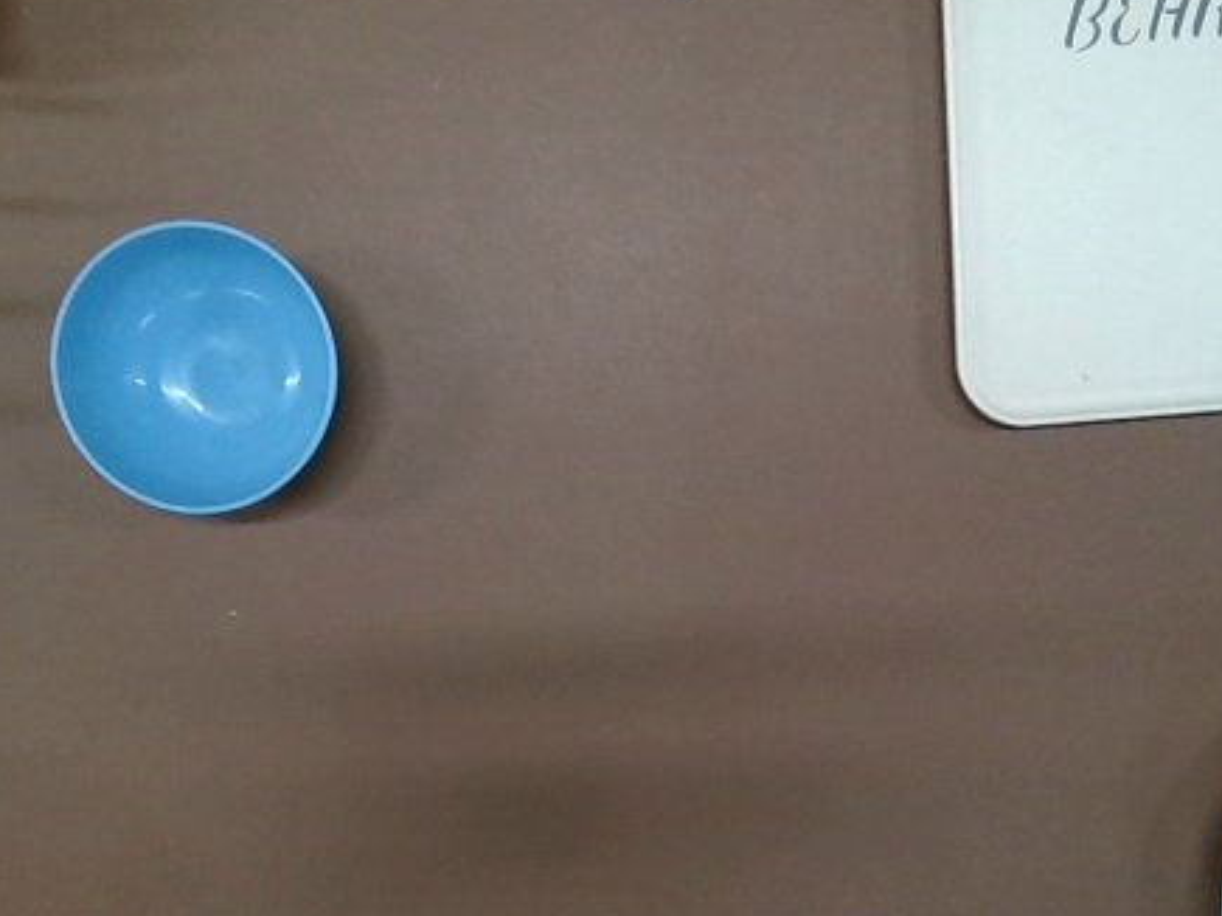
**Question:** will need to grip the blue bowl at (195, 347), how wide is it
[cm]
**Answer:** Around 13.1 centimetres.

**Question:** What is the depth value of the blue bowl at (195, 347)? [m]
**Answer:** Around 0.544 metres.

